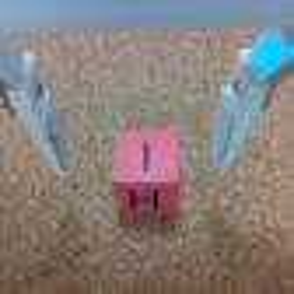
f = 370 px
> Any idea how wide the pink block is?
Maybe 1.3 inches.
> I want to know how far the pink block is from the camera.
It's about 7.5 inches away.
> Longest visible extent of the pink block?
close to 1.9 inches
